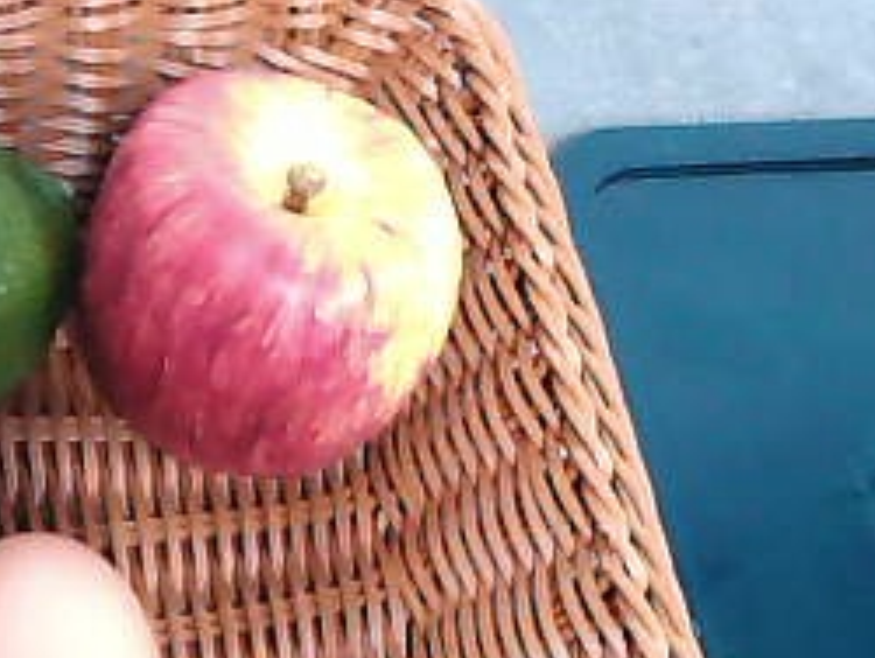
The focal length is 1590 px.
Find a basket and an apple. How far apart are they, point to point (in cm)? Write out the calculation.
Basket: at (428, 645), depth ≈ 32.9 cm
Apple: at (274, 243), depth ≈ 27.6 cm
Offset across the image ≈ 8.0 cm
Depth offset = 32.9 - 27.6 = 5.3 cm
Distance = √(offset across the image² + depth offset²) = √(8.0² + 5.3²) = 9.6 cm
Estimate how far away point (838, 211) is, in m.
0.428
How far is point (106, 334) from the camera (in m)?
0.294
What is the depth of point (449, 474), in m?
0.329
